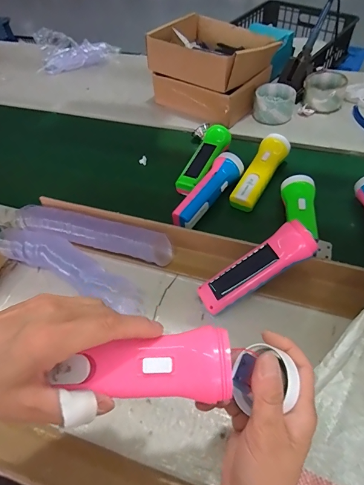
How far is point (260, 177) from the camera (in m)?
0.580
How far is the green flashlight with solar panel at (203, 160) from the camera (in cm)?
63.7
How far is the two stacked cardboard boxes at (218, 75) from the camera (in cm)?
74.8
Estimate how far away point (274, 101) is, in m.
0.698
